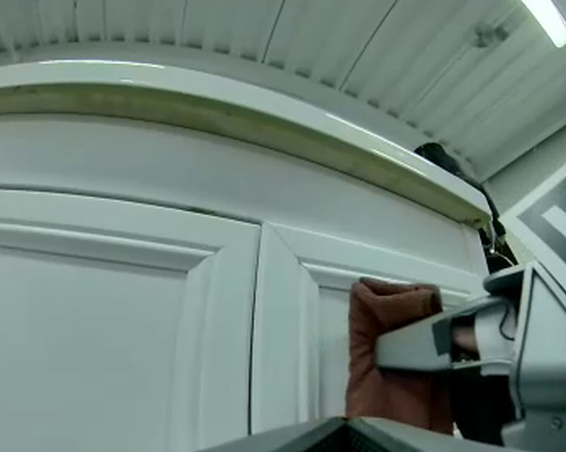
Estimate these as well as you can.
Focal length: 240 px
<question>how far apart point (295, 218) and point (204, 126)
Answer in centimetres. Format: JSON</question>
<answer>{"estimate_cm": 13.3}</answer>
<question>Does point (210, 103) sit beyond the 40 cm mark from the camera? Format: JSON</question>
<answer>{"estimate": false}</answer>
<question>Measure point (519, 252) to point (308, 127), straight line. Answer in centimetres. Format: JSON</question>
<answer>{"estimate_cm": 206.7}</answer>
